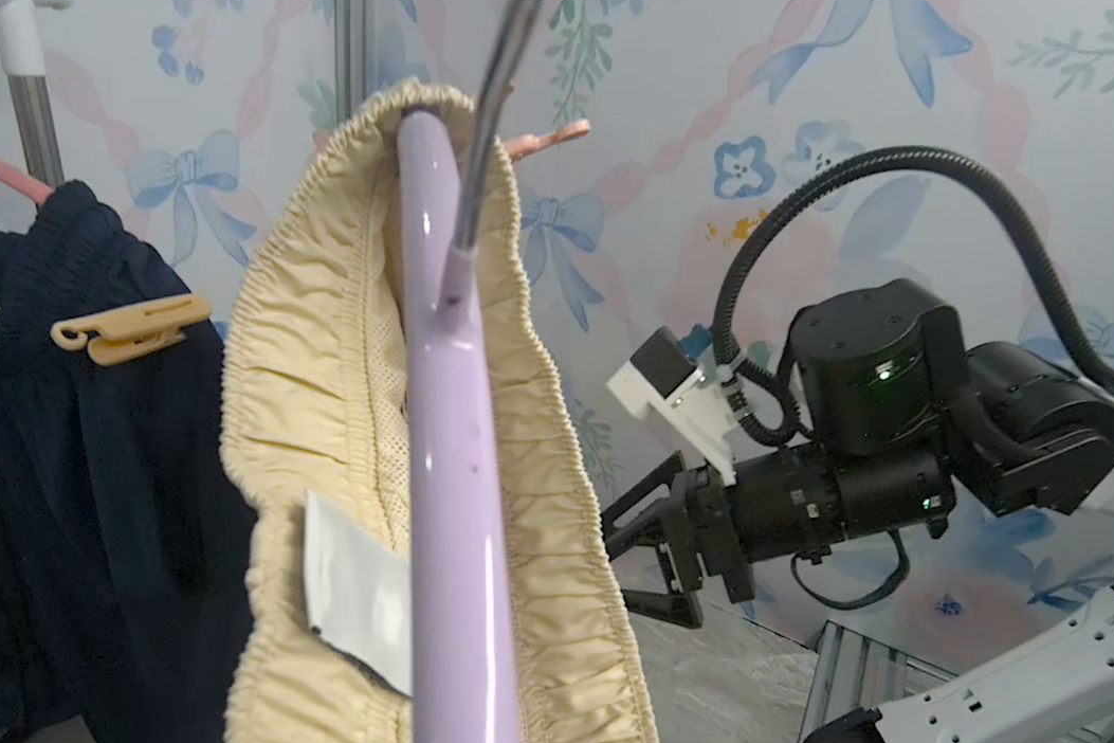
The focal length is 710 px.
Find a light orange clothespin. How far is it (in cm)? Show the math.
Location: (139, 328)
Endpoints: (64, 348), (211, 313)
Apparent size = sqrt((211 - 64)^2 + (348 - 313)^2) = 151 px
True size ≈ 6.6 cm
Distance = focal length * true size / apparent size = 710 * 6.6 / 151 = 31.0 cm
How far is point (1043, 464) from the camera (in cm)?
34.3
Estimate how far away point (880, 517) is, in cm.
37.8
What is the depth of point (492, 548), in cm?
8.6
